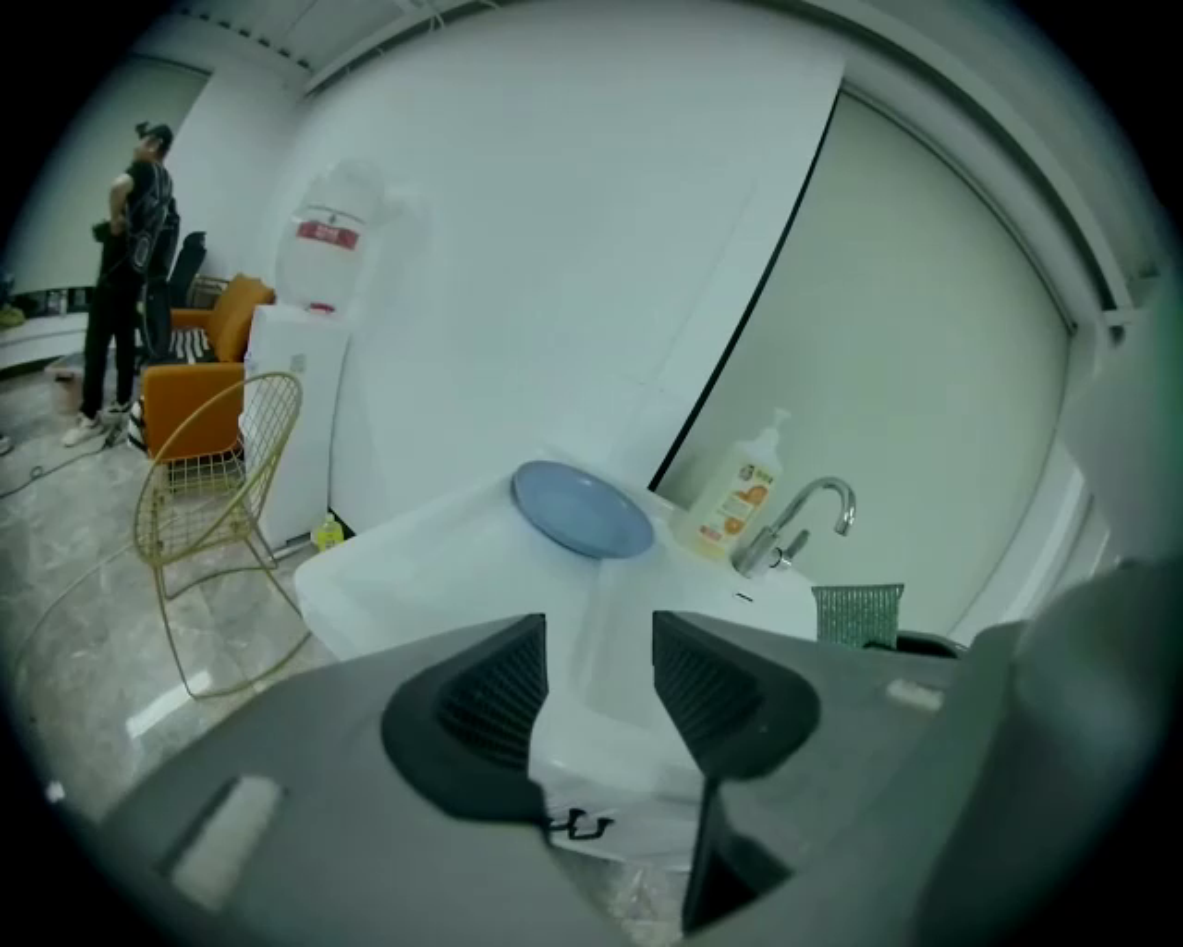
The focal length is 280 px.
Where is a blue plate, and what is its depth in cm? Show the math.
Location: (581, 507)
Endpoints: (512, 478), (650, 547)
Span in pixels = √((650 - 512)² + (547 - 478)²) = 154 px
Real span ≈ 24.3 cm
Depth = focal length · real span / span in pixels = 280 · 24.3 / 154 = 44.2 cm
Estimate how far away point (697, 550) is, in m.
0.491
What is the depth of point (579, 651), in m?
0.237
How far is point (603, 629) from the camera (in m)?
0.275
